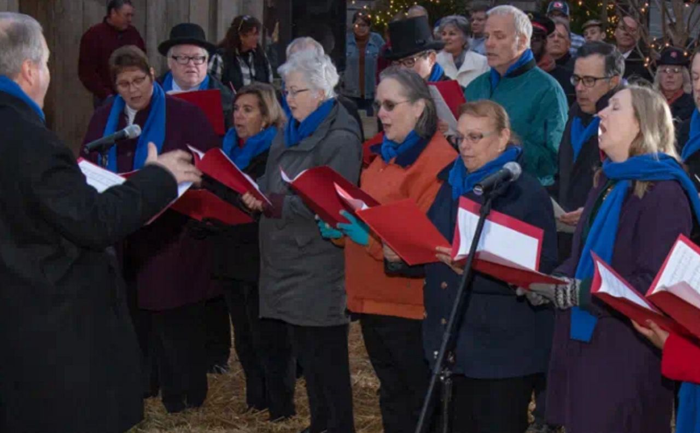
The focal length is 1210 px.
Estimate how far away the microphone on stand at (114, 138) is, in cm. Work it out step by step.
Opposite edges: (83, 151), (141, 128)
Real size across the line of sight ≈ 26.2 cm
Size in pixels = √((141 - 83)² + (151 - 128)²) = 62 px
Distance = focal length · real size / size in pixels = 1210 · 26.2 / 62 = 511.3 cm
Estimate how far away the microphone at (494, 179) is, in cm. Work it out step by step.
Opposite edges: (477, 195), (520, 164)
Real size across the line of sight ≈ 19.4 cm
Size in pixels = √((520 - 477)² + (195 - 164)²) = 53 px
Distance = focal length · real size / size in pixels = 1210 · 19.4 / 53 = 442.9 cm
